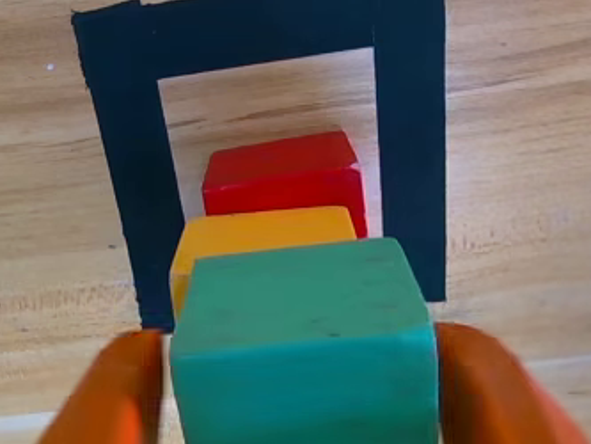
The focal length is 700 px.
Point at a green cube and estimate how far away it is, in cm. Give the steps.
Position in the image: (300, 364)
Endpoints: (173, 379), (437, 364)
Apparent size = √((437 − 173)² + (379 − 364)²) = 264 px
Real size ≈ 4.0 cm
Depth = focal length × real size ÷ apparent size = 700 × 4.0 ÷ 264 = 10.6 cm
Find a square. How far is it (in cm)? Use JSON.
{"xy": [398, 96], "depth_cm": 20.2}
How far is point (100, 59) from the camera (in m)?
0.198
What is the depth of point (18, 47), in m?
0.197
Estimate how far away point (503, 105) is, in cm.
20.3
